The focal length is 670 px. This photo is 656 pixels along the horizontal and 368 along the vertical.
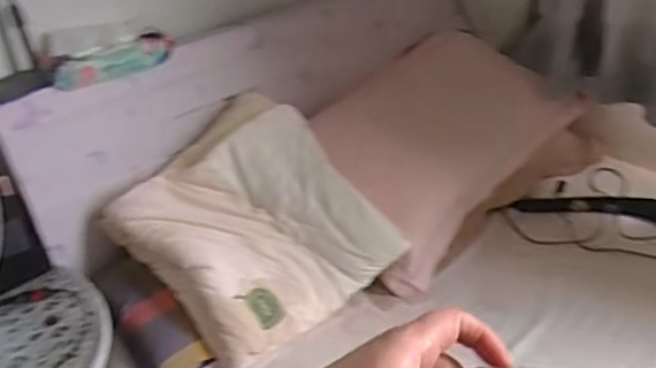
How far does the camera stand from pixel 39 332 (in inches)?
46.15

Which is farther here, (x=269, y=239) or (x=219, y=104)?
(x=219, y=104)

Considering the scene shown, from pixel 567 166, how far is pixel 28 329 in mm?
1230

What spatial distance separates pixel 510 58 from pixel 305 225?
76.3 cm

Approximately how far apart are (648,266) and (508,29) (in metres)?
0.747

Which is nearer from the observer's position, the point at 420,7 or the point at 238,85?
the point at 238,85

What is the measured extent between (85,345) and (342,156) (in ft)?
2.234

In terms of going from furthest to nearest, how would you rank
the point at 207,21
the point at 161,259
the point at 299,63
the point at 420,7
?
the point at 420,7 → the point at 299,63 → the point at 207,21 → the point at 161,259

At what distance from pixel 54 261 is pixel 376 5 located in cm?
99.0

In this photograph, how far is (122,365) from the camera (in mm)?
1220

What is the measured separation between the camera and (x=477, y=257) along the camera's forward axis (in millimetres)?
1426

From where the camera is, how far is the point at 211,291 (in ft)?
3.926

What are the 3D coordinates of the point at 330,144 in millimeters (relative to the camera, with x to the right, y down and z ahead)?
(7, -92, 1534)

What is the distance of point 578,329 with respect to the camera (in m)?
1.272

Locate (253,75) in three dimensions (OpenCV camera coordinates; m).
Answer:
(-0.171, -0.250, 1.531)

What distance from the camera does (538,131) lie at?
5.217ft

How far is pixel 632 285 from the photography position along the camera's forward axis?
1345 mm

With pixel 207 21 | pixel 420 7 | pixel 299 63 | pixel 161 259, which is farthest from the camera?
pixel 420 7

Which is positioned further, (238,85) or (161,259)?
(238,85)

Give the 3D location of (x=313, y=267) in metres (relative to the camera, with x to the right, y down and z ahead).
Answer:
(-0.028, 0.164, 1.304)

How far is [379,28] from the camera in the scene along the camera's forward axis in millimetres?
1714

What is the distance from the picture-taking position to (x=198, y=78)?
1.448 metres

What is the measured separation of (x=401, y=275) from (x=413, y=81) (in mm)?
591
